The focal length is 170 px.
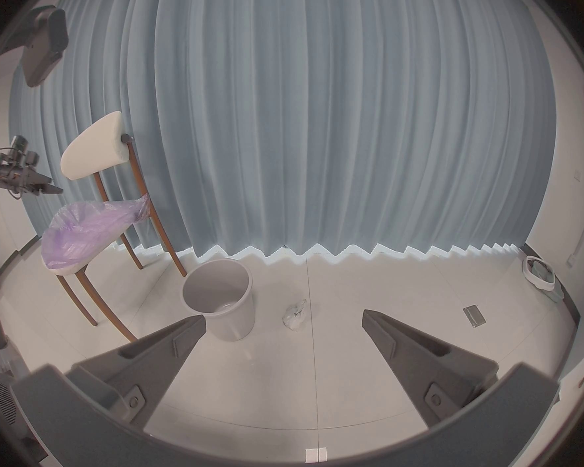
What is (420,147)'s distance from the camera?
0.567 m

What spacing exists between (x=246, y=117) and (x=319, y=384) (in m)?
0.939

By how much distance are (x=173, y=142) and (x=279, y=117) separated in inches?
17.82

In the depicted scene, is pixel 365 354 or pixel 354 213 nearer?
pixel 365 354

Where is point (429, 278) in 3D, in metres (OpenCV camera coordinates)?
(0.679, 0.220, 0.692)

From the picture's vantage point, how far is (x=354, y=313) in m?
0.595

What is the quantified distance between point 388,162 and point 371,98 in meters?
0.267

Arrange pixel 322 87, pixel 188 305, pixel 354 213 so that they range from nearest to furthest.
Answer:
pixel 188 305
pixel 322 87
pixel 354 213

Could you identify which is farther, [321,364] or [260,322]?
[260,322]

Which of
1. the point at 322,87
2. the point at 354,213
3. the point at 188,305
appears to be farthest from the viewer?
the point at 354,213

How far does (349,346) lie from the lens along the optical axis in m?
0.491

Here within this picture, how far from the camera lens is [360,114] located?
0.511 metres

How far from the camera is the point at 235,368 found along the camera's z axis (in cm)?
43.6

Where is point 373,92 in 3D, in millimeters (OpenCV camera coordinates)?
(307, -516, 481)

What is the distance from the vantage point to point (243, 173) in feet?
2.401

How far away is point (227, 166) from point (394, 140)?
27.56 inches

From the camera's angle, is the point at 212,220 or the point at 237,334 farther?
the point at 212,220

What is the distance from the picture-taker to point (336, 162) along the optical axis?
667mm

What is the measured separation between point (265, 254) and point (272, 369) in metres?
0.549

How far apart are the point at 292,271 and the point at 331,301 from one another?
9.45 inches

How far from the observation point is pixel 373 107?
51.2 centimetres

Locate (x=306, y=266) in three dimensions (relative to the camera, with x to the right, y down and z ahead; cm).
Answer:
(7.2, 16.3, 83.0)

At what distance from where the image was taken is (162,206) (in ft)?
2.453
